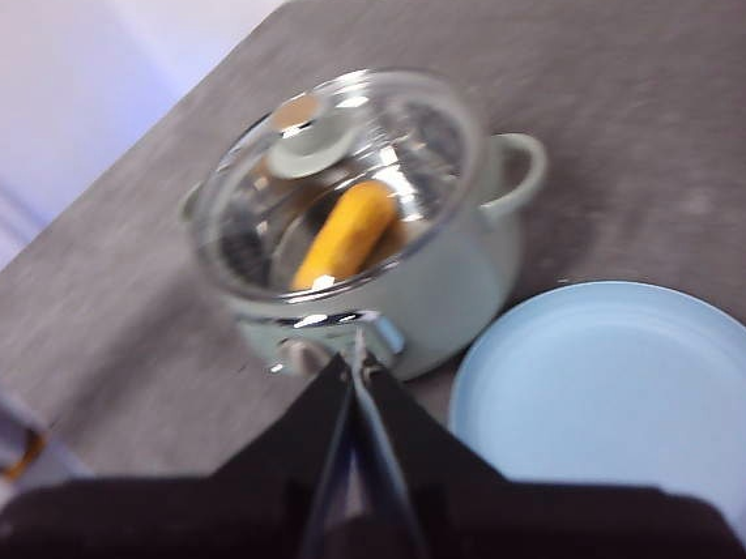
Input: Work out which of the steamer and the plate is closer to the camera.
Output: The plate.
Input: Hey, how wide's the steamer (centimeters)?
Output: Roughly 22.5cm.
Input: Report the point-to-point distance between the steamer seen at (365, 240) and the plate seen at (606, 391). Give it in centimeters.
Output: Roughly 20.7cm.
